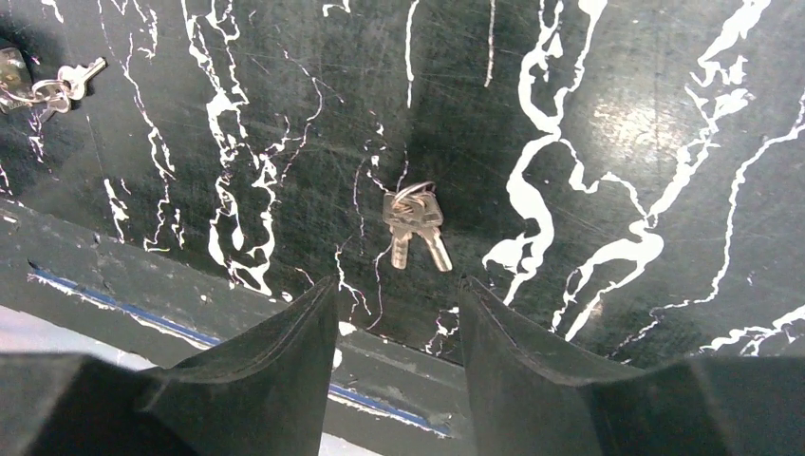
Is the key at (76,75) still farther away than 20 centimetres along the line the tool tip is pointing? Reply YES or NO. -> NO
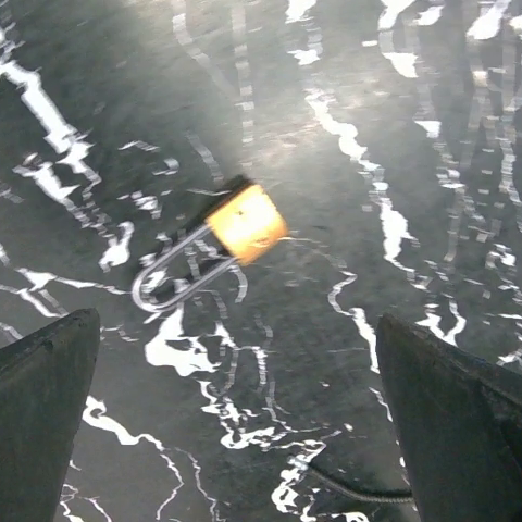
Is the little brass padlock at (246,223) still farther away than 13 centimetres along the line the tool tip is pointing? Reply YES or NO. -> NO
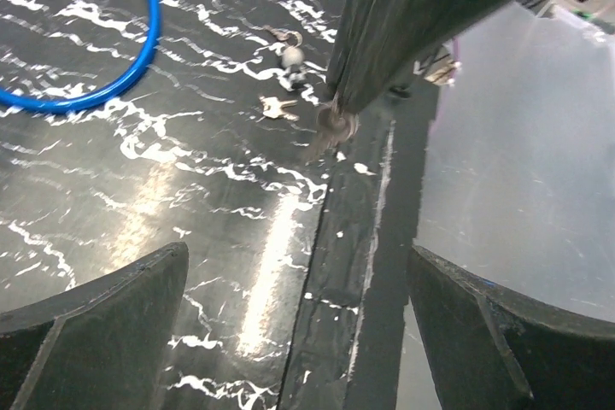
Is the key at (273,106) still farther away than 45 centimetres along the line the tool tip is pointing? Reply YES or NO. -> NO
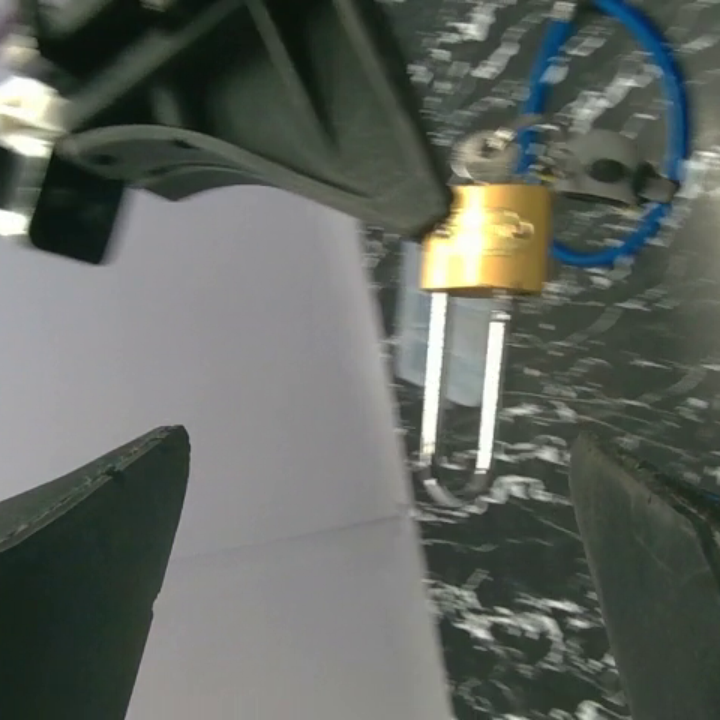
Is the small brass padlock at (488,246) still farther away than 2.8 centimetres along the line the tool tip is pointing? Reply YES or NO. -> YES
